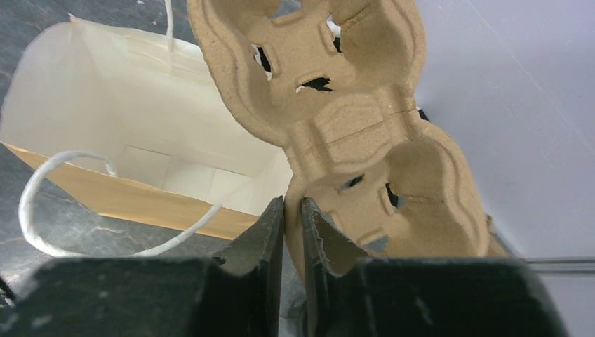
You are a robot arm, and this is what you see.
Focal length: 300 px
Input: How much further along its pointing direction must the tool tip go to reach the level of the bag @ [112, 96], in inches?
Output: 7.0 in more.
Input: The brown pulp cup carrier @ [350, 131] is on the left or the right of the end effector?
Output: That's right.
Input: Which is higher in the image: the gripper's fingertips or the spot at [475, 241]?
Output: The gripper's fingertips are higher in the image.
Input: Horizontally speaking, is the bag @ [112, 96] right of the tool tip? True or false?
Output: false
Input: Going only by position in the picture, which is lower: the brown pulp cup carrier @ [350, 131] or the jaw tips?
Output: In the picture, the jaw tips appear lower than the brown pulp cup carrier @ [350, 131].
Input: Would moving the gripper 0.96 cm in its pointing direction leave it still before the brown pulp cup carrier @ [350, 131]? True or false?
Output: true
